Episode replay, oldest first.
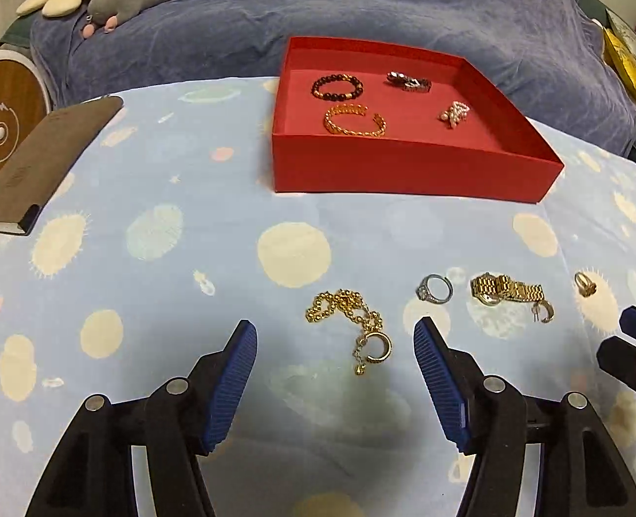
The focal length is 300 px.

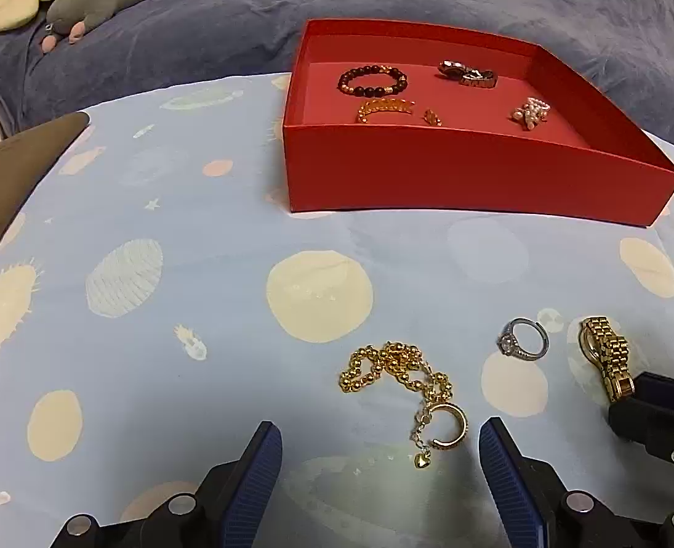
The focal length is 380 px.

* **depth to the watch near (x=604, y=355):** 14cm
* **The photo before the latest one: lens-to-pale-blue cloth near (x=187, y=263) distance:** 18cm
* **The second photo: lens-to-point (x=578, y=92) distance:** 26cm
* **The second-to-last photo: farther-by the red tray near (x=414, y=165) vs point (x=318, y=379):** 5cm
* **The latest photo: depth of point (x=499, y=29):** 61cm
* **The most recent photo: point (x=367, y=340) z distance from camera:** 15cm
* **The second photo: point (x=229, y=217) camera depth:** 20cm
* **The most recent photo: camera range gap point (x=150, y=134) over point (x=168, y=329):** 11cm
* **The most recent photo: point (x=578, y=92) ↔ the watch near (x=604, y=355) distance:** 26cm
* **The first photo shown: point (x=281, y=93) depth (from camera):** 24cm
